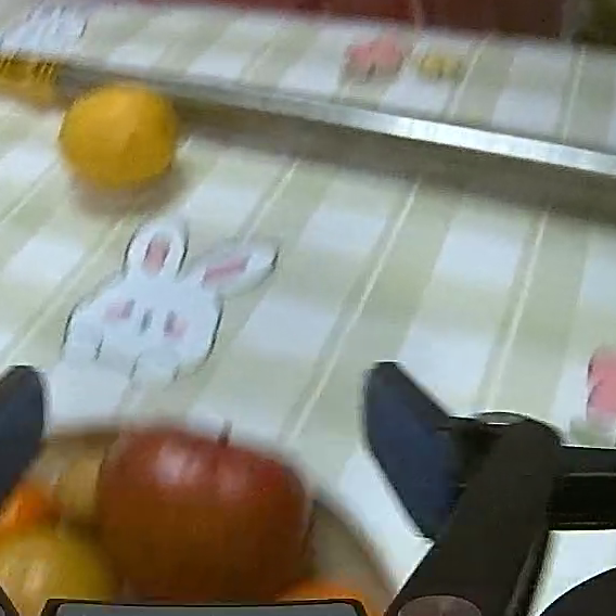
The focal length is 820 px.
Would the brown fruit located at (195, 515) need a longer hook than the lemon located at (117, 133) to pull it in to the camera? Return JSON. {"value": "no"}
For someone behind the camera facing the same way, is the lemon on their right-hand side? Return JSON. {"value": "no"}
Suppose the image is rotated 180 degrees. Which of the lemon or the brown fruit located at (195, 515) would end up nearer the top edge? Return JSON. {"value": "the brown fruit"}
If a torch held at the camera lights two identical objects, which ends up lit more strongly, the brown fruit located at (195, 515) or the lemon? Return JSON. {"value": "the brown fruit"}
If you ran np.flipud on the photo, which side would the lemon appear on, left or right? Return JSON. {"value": "left"}
